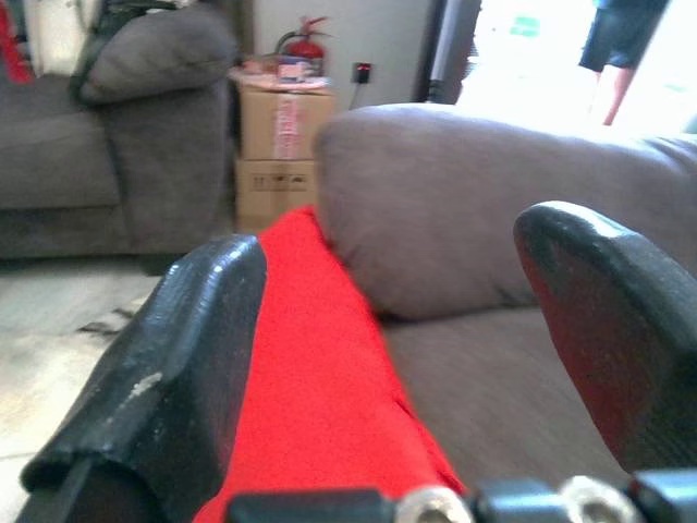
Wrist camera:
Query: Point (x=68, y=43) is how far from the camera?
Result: Approx. 89cm.
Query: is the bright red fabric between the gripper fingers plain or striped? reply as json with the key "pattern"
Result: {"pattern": "plain"}
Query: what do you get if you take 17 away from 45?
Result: 28
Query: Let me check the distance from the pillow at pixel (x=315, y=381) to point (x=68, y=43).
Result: Approx. 96cm.
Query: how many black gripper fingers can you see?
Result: two fingers
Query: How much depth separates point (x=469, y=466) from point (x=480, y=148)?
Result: Approx. 15cm.
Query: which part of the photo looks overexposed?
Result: the bright doorway area at the top right is washed out.
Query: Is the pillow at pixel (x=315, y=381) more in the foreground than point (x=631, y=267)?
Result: No.
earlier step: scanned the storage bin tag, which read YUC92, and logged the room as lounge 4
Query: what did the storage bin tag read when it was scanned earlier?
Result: the storage bin tag read YUC92.
